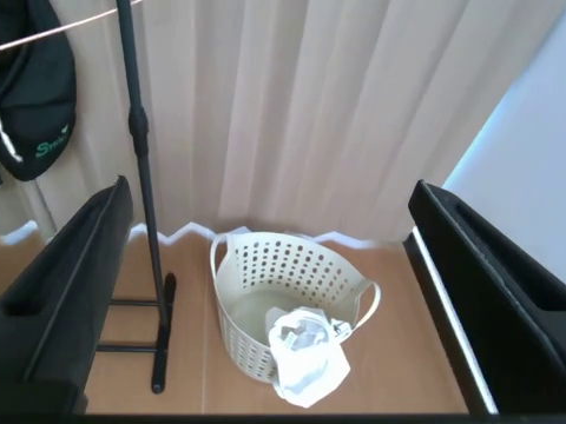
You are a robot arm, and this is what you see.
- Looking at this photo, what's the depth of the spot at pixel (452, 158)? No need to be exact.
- 1.4 metres
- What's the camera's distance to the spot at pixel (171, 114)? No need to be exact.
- 1.1 metres
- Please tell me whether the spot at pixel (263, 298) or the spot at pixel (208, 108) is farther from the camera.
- the spot at pixel (263, 298)
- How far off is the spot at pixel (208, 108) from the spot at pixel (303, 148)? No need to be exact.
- 0.3 metres
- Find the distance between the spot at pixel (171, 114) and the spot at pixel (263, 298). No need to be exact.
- 0.7 metres
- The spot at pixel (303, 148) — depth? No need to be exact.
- 1.3 metres
